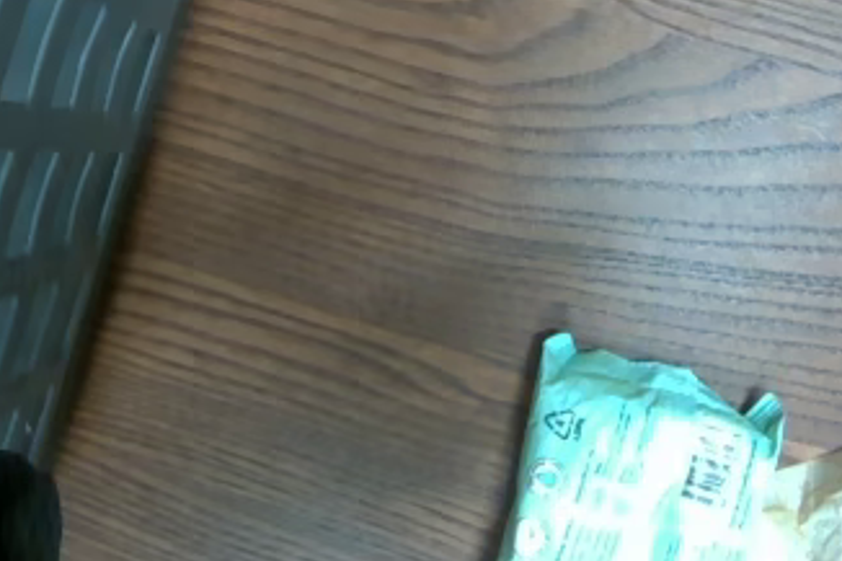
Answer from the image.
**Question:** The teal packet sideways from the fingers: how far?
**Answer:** 6.2 centimeters to the right

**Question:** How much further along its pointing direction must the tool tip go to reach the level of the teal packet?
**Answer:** approx. 12.4 centimeters

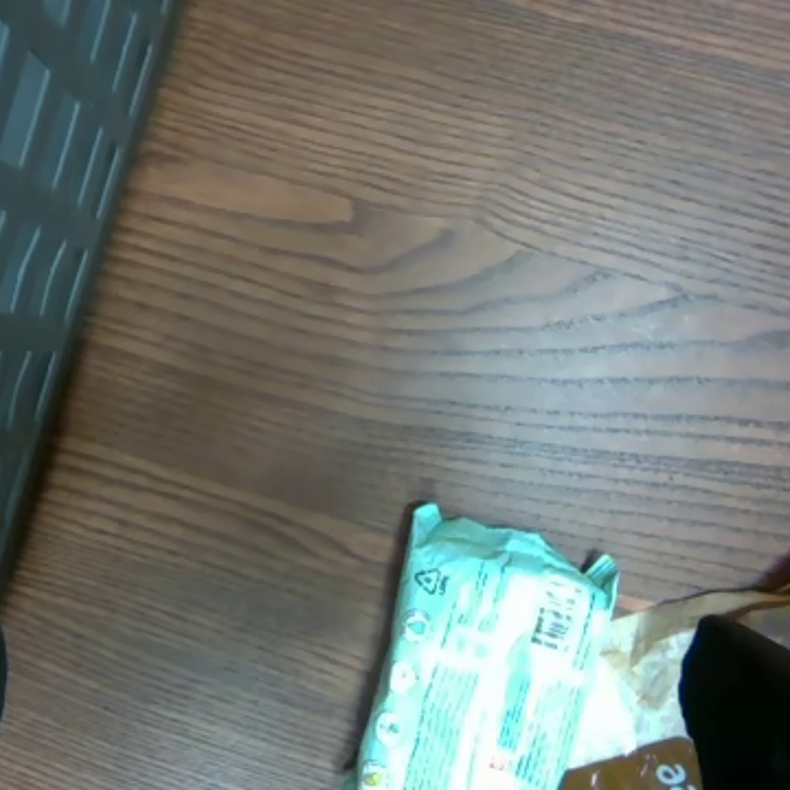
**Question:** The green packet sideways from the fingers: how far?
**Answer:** 6.2 centimeters to the right

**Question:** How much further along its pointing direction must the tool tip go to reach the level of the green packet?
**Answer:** approx. 12.6 centimeters

